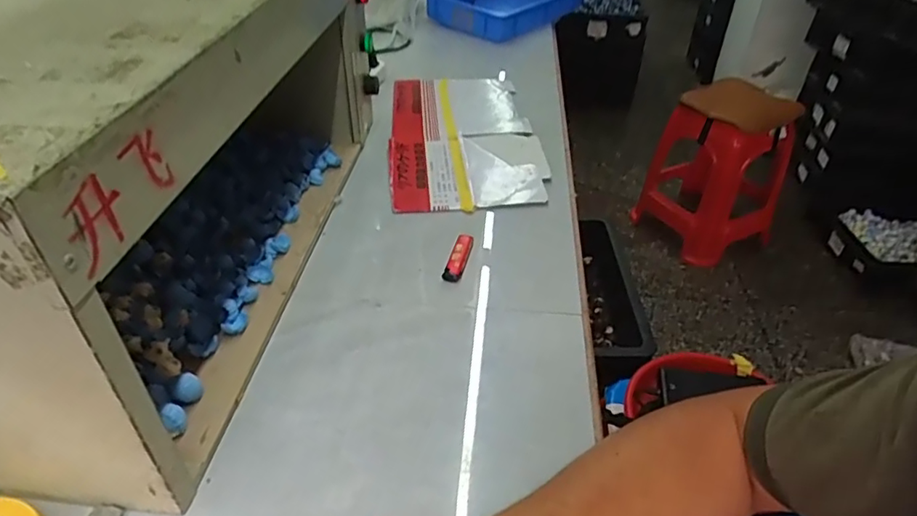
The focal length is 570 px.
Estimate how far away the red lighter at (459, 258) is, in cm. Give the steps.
Edge pixels: (468, 234), (449, 282)
Actual size ≈ 5.9 cm
Size in the image = √((468 - 449)² + (282 - 234)²) = 52 px
Depth = focal length × actual size / size in the image = 570 × 5.9 / 52 = 64.7 cm
